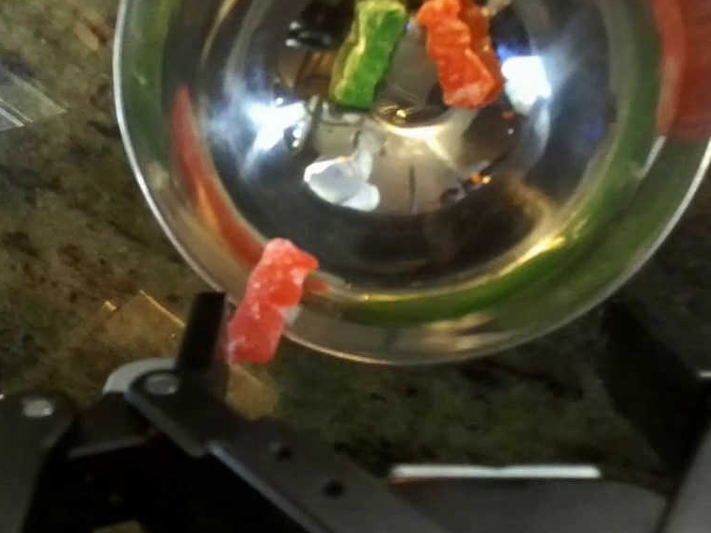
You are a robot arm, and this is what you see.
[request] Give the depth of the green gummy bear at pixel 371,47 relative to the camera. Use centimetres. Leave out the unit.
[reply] 18.3
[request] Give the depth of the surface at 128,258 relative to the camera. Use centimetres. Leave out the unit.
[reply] 23.1
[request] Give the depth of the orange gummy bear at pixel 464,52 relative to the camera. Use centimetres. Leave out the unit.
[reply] 18.1
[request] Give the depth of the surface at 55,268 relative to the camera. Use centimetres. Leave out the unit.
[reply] 23.6
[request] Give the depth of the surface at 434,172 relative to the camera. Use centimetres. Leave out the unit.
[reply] 19.7
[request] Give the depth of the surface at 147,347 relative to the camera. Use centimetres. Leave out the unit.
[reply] 24.2
